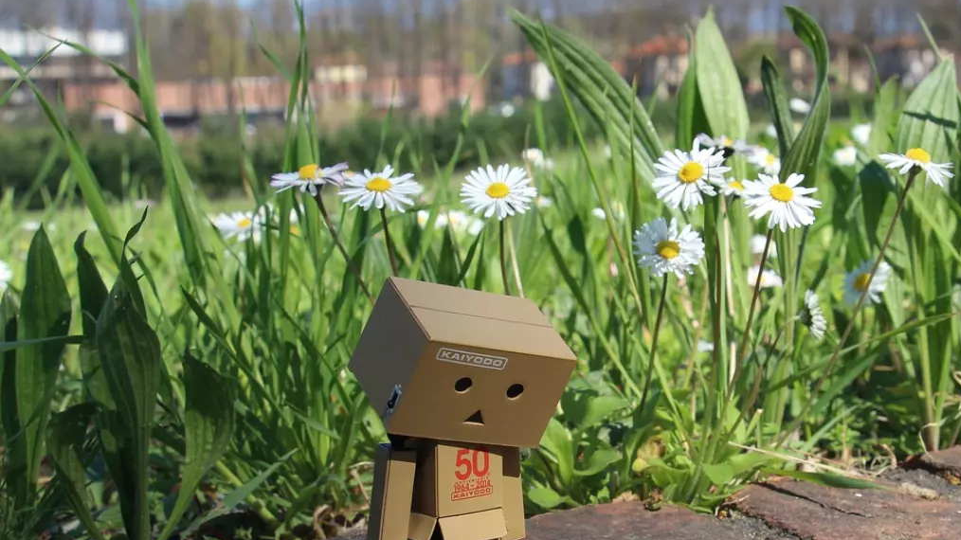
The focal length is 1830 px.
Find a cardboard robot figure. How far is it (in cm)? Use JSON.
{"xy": [457, 438], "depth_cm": 43.7}
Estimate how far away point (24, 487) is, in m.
0.512
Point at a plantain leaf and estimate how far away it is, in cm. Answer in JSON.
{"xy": [129, 411], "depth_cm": 48.7}
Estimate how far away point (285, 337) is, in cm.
54.2
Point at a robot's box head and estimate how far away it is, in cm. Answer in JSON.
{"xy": [462, 366], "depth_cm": 42.5}
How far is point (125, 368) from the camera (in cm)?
47.9
